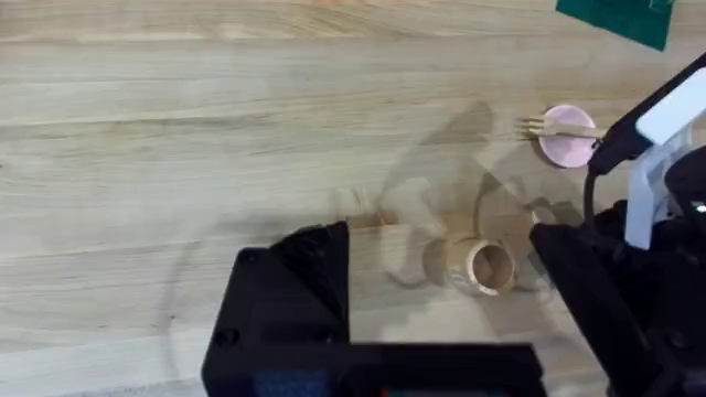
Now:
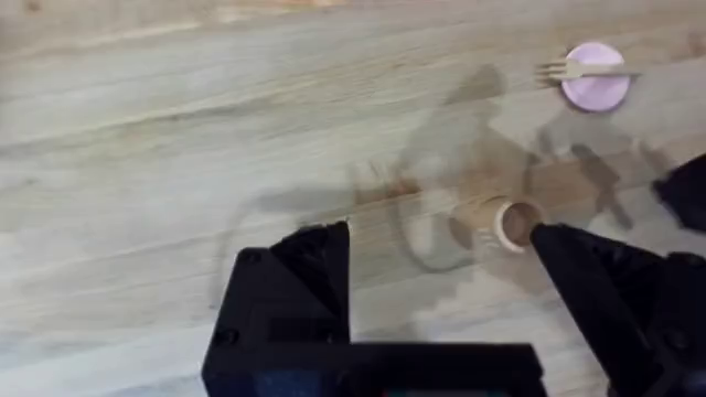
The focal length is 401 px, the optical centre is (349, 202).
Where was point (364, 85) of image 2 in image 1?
[356, 116]
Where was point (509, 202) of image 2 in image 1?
[483, 243]
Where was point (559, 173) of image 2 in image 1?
[530, 222]
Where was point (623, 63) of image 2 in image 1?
[594, 127]
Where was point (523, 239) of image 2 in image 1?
[489, 282]
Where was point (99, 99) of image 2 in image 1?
[89, 94]
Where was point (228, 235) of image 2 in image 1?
[201, 246]
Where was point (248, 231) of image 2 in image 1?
[221, 243]
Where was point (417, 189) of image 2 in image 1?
[395, 221]
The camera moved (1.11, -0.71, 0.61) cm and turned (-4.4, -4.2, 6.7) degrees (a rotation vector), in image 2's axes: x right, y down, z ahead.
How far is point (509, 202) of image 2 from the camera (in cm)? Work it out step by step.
Match in image 1: (483, 243)
Lens distortion: small
Without the rotation = (483, 243) rotated by (4.4, 4.2, -6.7) degrees = (518, 195)
Shift in x = 518 − 509 = 9 px, too small to triangulate
Depth by eye ≈ 39.7 cm
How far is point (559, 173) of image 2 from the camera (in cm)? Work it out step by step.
Match in image 1: (530, 222)
Lens distortion: small
Without the rotation = (530, 222) rotated by (4.4, 4.2, -6.7) degrees = (566, 168)
Shift in x = 566 − 559 = 7 px, too small to triangulate
Depth by eye ≈ 45.8 cm
